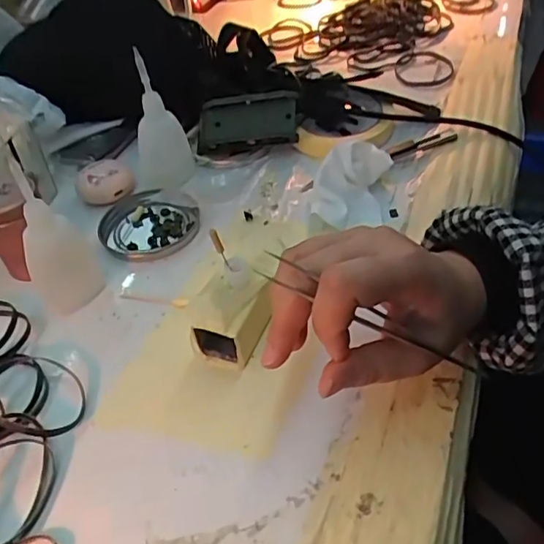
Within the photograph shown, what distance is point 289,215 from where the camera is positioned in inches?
17.12

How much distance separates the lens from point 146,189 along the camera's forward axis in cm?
48.3

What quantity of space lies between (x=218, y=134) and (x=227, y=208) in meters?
0.10

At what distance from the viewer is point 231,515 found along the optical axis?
282 millimetres

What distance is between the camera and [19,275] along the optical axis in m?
0.43

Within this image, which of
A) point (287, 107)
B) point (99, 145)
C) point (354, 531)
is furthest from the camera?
point (99, 145)

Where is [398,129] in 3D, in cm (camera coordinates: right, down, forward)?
(11.3, -12.8, 50.8)

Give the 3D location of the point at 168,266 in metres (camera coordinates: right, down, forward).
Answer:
(-0.077, -0.004, 0.421)

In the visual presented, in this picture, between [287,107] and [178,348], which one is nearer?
[178,348]

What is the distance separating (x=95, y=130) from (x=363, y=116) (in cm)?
26.0

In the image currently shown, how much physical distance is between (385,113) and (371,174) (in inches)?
3.67

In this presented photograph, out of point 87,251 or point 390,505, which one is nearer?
point 390,505

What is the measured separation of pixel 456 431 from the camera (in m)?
0.30

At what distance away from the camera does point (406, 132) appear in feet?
1.67

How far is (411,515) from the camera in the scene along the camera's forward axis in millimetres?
273

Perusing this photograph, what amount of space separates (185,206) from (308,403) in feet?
0.67

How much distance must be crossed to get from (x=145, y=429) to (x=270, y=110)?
0.30m

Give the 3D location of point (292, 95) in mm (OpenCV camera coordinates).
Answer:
(17, -153, 493)

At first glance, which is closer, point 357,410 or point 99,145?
point 357,410

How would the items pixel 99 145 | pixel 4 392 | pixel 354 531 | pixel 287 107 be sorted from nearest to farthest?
1. pixel 354 531
2. pixel 4 392
3. pixel 287 107
4. pixel 99 145

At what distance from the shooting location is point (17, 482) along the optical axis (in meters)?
0.31

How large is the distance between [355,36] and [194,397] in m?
0.49

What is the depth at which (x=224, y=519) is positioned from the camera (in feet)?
0.92
